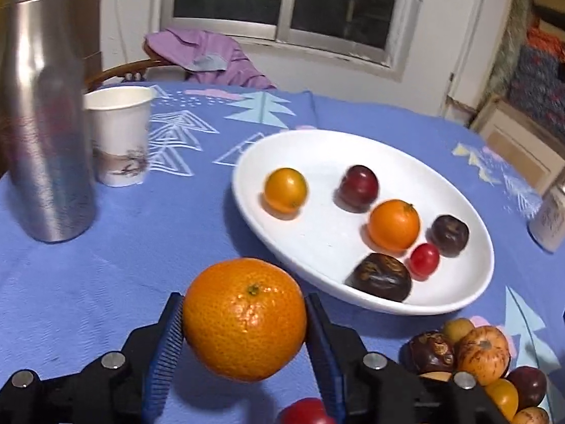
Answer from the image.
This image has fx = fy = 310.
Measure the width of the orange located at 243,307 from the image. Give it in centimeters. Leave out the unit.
4.3
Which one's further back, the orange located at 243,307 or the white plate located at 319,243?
white plate
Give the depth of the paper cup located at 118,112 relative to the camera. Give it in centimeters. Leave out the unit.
23.5
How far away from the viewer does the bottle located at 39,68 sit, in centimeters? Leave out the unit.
14.4
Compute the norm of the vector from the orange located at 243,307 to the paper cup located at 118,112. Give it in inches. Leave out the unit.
8.2
